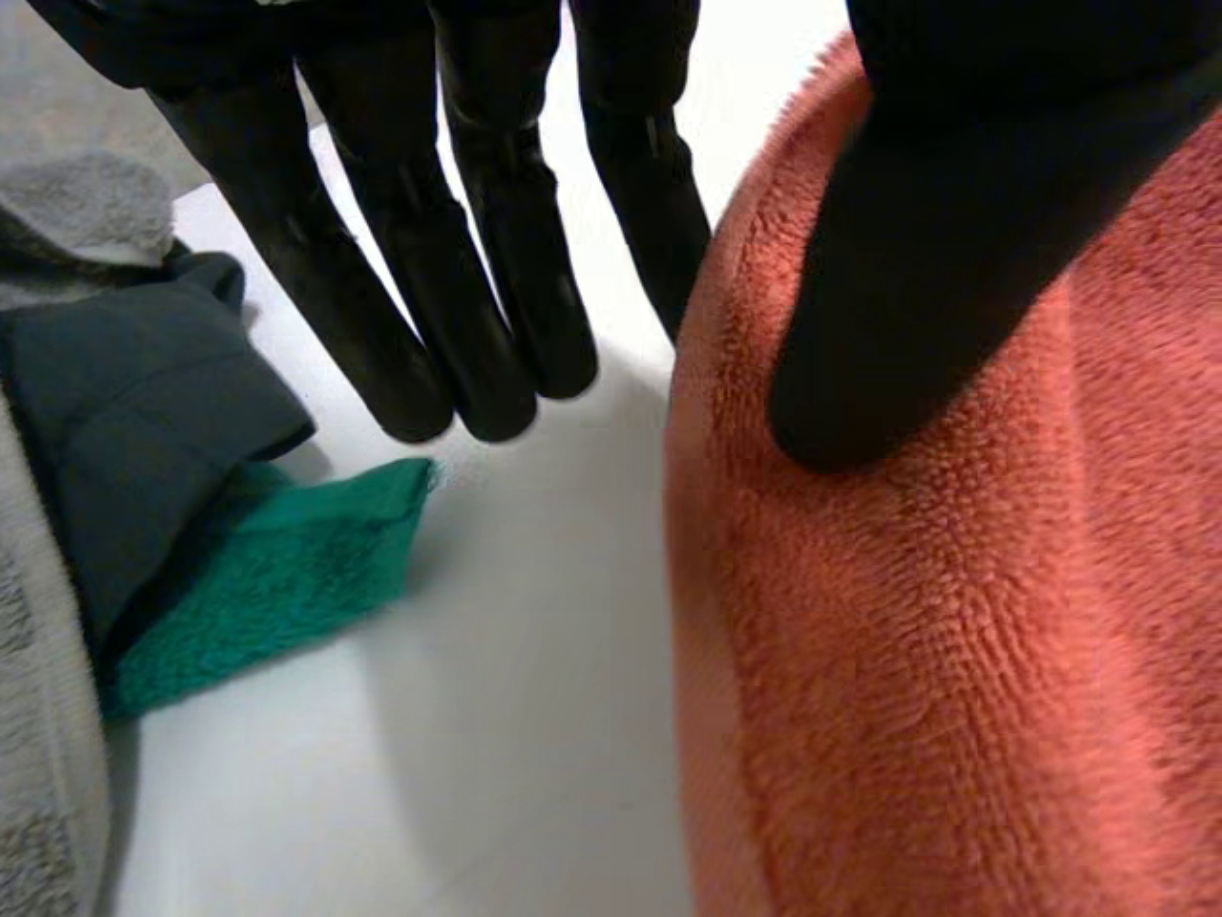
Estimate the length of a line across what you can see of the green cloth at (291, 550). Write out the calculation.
Real span ≈ 7.4 cm
Edges: (124, 620), (430, 492)
Span in pixels = √((430 − 124)² + (620 − 492)²) = 332 px
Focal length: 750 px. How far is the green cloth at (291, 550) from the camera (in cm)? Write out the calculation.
Distance from the camera = focal length × real span / span in pixels = 750 × 7.4 / 332 = 16.7 cm
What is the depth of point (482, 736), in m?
0.133
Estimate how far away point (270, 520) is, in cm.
17.2
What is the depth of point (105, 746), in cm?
15.5
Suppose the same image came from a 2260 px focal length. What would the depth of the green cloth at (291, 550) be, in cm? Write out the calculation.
Distance from the camera = focal length × real span / span in pixels = 2260 × 7.4 / 332 = 50.4 cm
